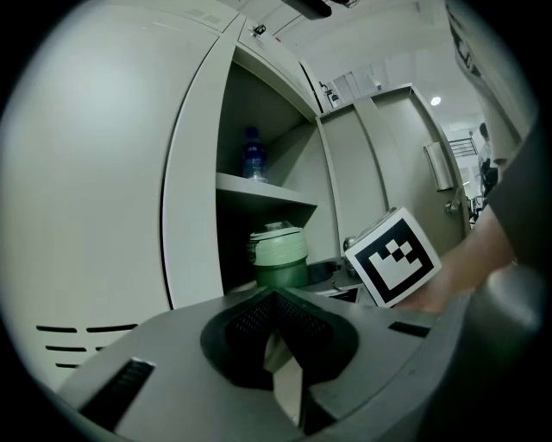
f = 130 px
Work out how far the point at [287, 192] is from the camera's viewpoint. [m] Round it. About 0.22 m.
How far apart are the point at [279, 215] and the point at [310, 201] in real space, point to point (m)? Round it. Somewhere around 0.13 m.
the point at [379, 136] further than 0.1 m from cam yes
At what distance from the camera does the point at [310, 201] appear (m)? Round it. 0.28 m, roughly.
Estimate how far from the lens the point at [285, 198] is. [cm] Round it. It's roughly 22 cm from the lens.
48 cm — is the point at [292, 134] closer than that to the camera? yes
